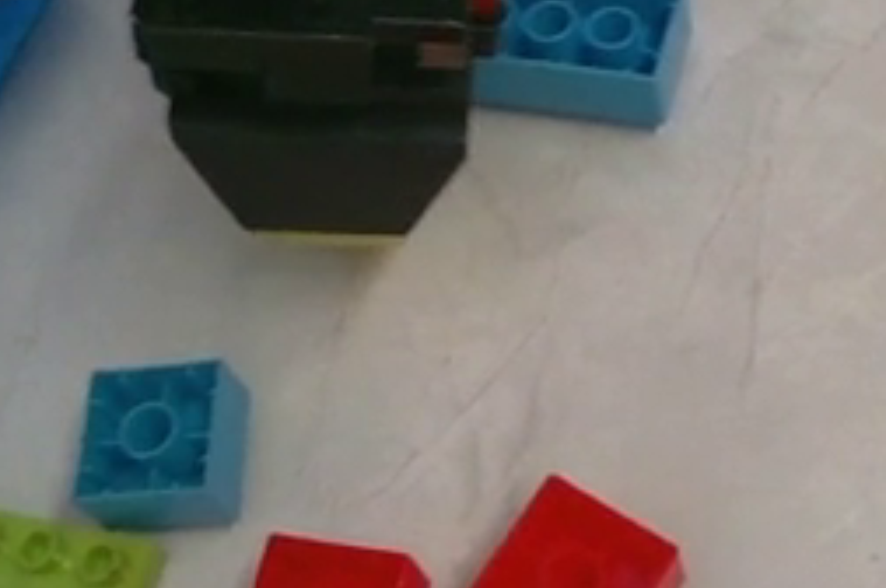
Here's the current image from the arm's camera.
Query: Direction in the image for moving the small blue brick near 159,439 to the longer blue brick near 586,50? Answer up or down.
Result: up
Query: Horizontally in the photo, is the path from the longer blue brick near 586,50 to the small blue brick near 159,439 to the right or to the left?
Result: left
Query: Is the small blue brick near 159,439 too wide for the robot's fingers, which open to 0.078 m? Return a boolean.
Result: false
